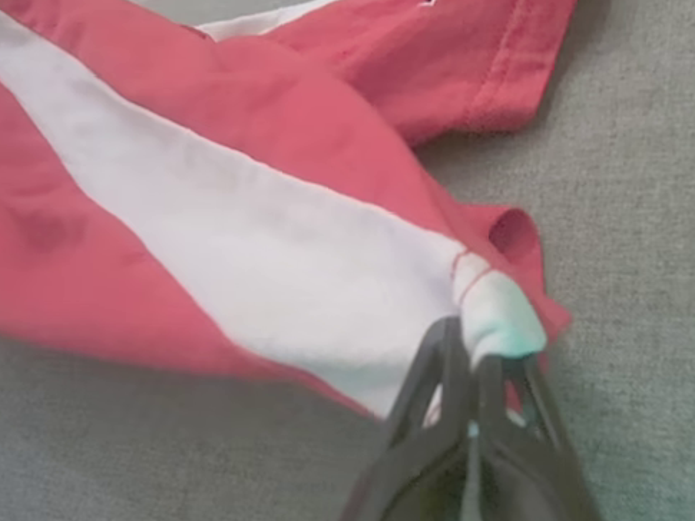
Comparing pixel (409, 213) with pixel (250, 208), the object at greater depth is pixel (250, 208).
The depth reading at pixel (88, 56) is 242 millimeters.
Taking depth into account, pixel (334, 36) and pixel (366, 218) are 124 millimeters apart.
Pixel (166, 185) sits 202 millimeters from the camera.
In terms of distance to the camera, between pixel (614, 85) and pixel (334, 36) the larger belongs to pixel (334, 36).
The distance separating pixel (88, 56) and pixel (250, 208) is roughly 99 millimeters.
